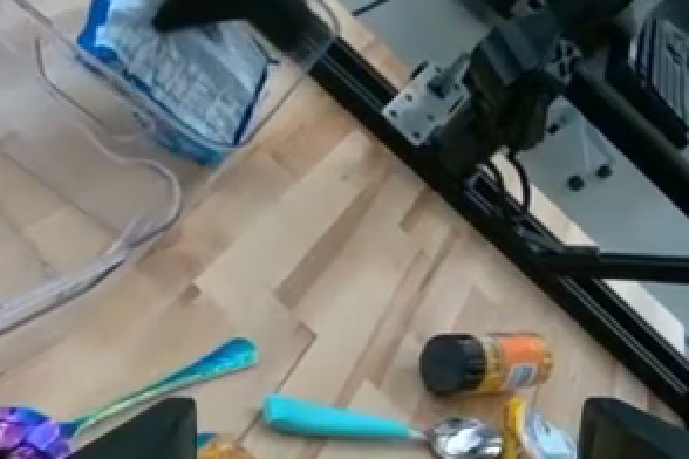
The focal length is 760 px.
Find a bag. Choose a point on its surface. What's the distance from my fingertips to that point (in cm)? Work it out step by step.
Where the fingertips would meet: pixel (395, 428), depth ~ 11.0 cm
Bag: pixel (174, 76), depth ~ 54.0 cm
Ahead = object depth - fingertip depth = 54.0 - 11.0 = 43.0 cm
Right of the fingertips ~ -11.7 cm
Down from the fingertips ~ -17.5 cm
Distance = sqrt(ahead**2 + right**2 + down**2) = sqrt(43.0**2 + (-11.7)**2 + (-17.5)**2) = 47.9 cm
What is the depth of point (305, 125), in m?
0.682
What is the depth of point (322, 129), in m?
0.693
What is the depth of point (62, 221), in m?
0.459
